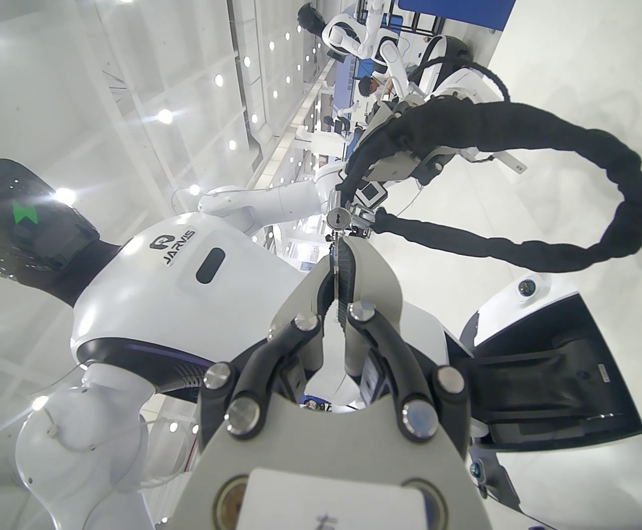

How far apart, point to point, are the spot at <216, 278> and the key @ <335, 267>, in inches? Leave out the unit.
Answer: 13.2
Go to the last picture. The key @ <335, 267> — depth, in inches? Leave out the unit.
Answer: 4.5
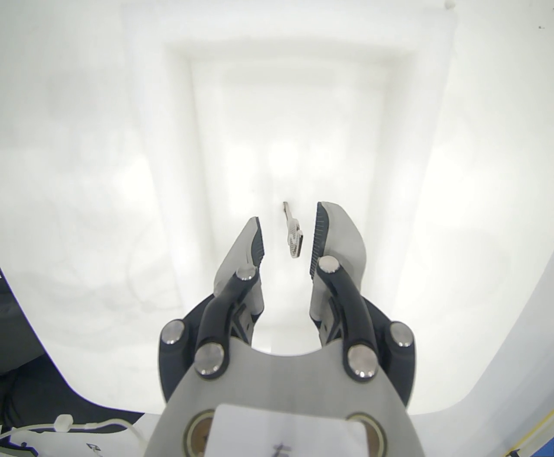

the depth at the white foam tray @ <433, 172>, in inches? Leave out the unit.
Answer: 5.8
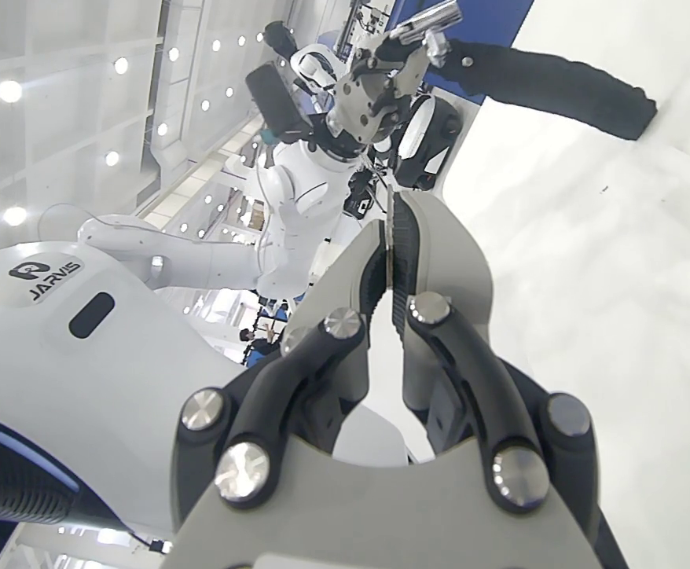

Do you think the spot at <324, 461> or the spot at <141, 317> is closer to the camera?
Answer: spot at <324, 461>
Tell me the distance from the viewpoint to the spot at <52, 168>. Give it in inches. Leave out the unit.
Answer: 150.8
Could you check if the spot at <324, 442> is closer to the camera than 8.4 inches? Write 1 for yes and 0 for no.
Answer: 1
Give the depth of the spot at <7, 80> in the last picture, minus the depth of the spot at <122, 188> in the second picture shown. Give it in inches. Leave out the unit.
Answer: 110.3
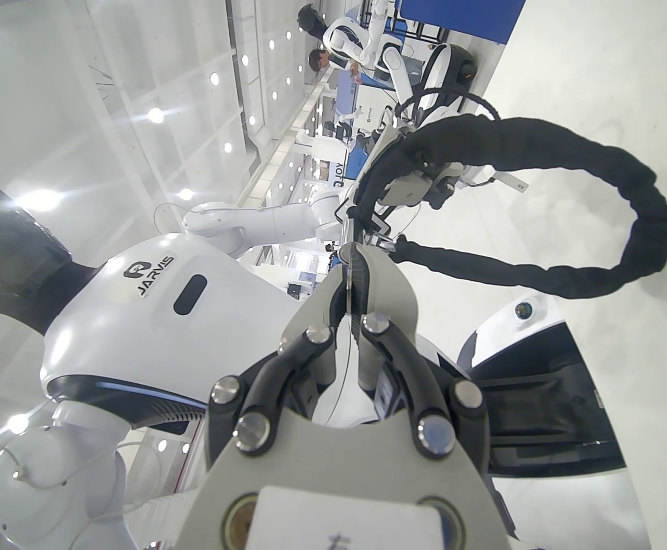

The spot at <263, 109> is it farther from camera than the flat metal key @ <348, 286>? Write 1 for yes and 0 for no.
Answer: 1
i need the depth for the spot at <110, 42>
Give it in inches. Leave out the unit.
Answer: 95.2
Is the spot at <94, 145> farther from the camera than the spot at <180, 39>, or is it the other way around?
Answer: spot at <180, 39>
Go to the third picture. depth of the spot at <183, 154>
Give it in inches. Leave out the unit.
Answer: 230.7
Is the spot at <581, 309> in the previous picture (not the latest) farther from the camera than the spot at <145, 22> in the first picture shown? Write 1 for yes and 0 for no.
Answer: 0
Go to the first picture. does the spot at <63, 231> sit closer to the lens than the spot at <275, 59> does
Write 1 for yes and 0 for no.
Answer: 1
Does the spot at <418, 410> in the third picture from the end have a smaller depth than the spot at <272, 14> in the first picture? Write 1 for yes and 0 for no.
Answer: 1
